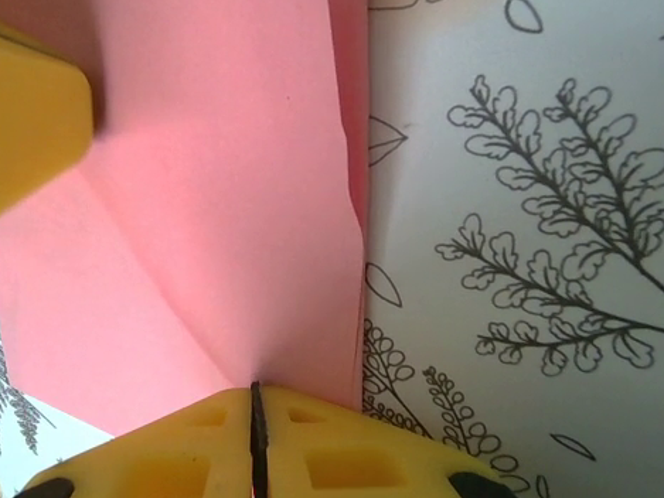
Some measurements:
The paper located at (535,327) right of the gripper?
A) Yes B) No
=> A)
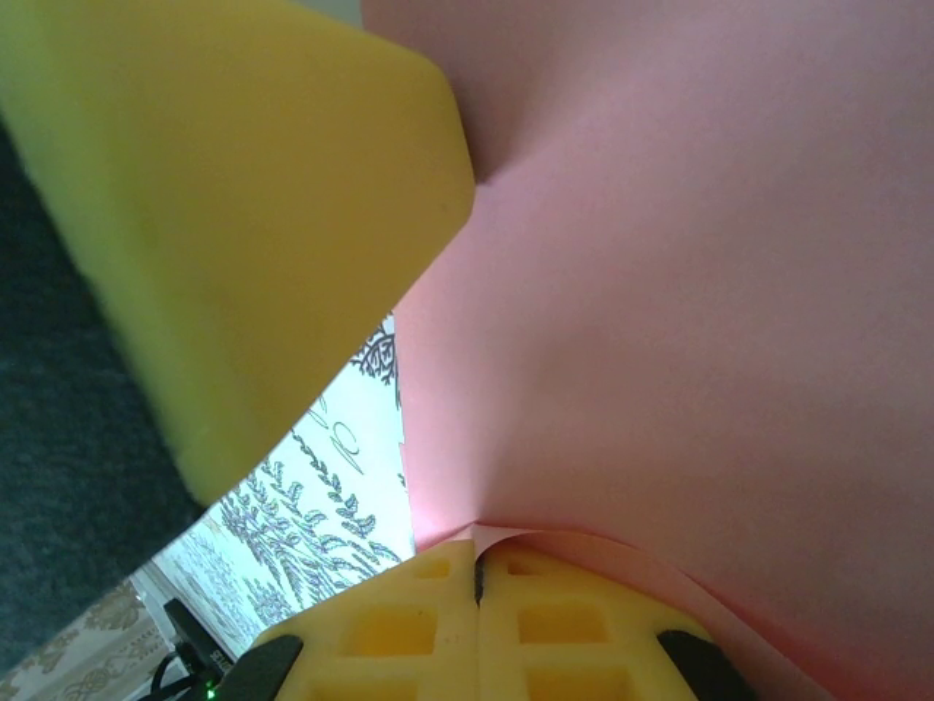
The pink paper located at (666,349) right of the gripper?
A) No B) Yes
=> B)
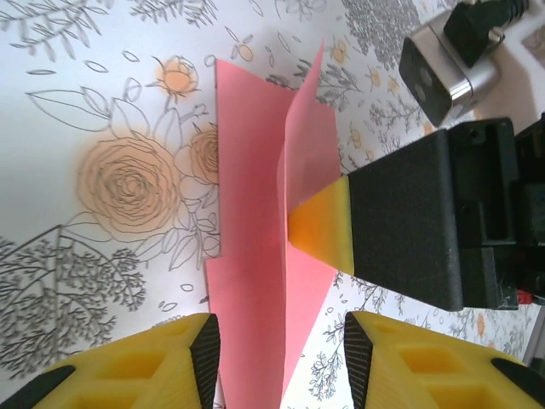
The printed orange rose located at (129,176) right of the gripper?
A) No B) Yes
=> A)
